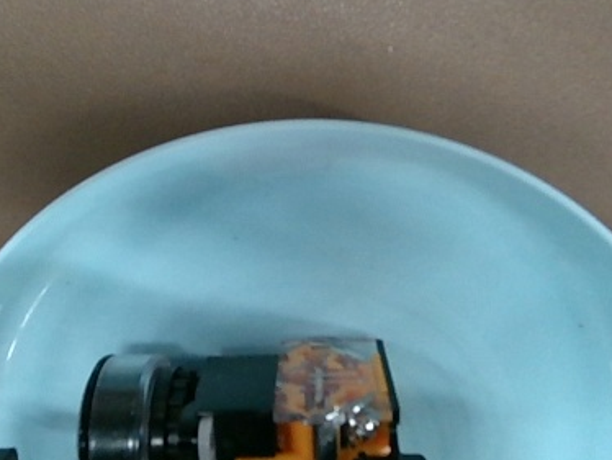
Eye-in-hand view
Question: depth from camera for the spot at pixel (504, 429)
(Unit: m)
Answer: 0.161 metres.

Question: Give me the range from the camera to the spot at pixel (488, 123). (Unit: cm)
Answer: 14.2 centimetres.

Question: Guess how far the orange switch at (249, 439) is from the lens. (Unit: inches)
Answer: 4.8 inches.

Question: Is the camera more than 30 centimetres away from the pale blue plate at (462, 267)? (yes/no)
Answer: No.

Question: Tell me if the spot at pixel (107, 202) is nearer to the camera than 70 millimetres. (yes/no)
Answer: No.

